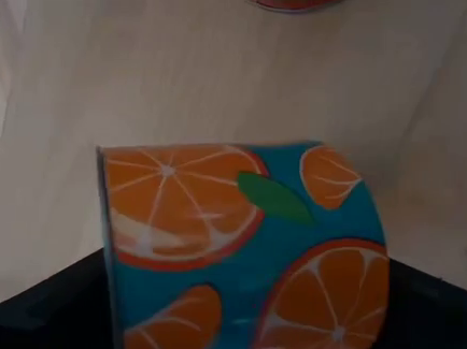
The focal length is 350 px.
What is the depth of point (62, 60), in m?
0.189
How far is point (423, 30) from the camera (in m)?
0.119
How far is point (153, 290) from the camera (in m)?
0.065
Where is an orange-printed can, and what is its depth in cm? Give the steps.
Position in the image: (243, 262)
Endpoints: (106, 268), (387, 259)
Size in pixels = sqrt((387 - 106)**2 + (268 - 259)**2) = 281 px
True size ~ 5.9 cm
Depth = focal length * true size / size in pixels = 350 * 5.9 / 281 = 7.3 cm
